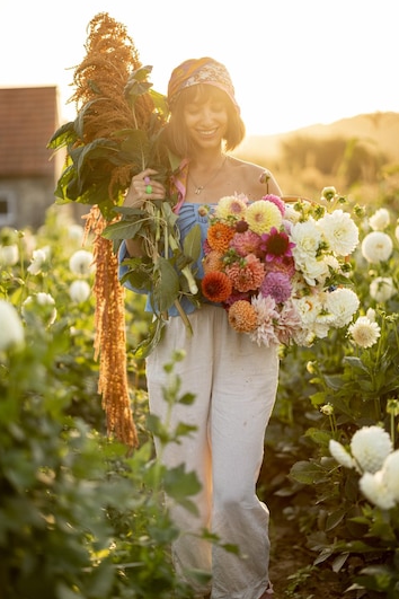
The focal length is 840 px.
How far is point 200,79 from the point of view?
2886mm

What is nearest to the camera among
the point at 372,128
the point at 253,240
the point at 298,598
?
the point at 253,240

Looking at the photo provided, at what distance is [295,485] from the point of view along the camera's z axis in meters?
4.06

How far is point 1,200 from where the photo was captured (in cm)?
1937

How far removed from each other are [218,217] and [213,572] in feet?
4.03

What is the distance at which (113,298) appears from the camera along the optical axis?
3.35m

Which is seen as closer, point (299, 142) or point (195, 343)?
point (195, 343)

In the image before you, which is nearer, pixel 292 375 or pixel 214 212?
pixel 214 212

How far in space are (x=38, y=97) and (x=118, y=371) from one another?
1783 cm

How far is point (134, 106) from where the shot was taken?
2.96 m

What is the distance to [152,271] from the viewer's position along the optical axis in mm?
2866

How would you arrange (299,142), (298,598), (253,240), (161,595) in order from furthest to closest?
(299,142)
(298,598)
(253,240)
(161,595)

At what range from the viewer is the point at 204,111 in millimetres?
2937

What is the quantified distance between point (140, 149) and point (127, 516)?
1305 mm

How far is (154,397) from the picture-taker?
2.97 m

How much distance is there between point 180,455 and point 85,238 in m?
0.91

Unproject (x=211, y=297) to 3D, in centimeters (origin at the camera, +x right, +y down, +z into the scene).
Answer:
(4, -1, 264)

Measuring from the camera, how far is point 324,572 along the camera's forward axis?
10.4ft

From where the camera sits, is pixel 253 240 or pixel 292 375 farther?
pixel 292 375

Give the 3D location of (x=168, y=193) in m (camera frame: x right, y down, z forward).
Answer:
(-0.11, -0.37, 2.95)

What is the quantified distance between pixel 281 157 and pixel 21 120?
22.0 feet

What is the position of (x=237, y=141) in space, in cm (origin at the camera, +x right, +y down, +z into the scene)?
(14, -58, 308)

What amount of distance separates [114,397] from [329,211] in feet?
3.87
